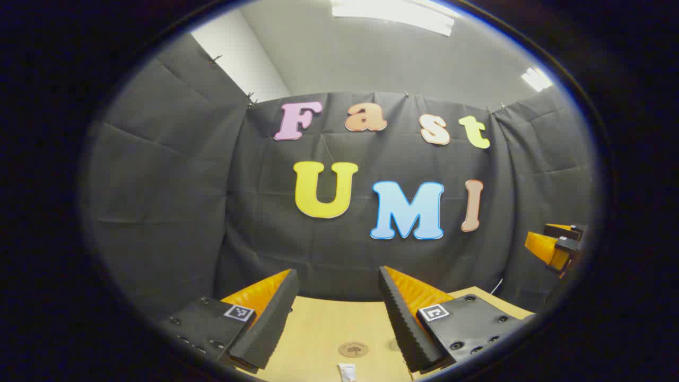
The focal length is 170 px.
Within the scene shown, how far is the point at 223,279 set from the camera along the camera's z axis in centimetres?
67.7

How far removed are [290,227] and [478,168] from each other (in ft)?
3.091

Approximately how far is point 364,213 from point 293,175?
0.351m

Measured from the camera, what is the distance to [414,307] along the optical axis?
2.53 inches

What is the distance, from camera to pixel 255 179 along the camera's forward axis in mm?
715

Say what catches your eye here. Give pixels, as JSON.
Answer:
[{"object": "round brown coaster", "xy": [353, 349]}, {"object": "white toothpaste tube", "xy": [347, 372]}, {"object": "wooden desktop", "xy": [318, 329]}]

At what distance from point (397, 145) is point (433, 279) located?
71.9 centimetres

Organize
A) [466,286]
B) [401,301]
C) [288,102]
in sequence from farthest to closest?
[288,102] > [466,286] > [401,301]

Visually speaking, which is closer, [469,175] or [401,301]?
[401,301]

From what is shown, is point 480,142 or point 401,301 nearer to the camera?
point 401,301

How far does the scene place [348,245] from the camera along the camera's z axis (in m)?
0.653

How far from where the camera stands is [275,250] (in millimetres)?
674

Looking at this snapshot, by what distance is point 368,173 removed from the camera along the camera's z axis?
674mm

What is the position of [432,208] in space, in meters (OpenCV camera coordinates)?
(0.378, 0.072, 0.630)

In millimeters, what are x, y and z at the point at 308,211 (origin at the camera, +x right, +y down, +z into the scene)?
(-130, 83, 677)

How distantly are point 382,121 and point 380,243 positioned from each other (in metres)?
0.605

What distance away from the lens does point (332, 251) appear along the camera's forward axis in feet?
2.147

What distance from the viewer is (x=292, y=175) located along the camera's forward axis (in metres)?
0.711
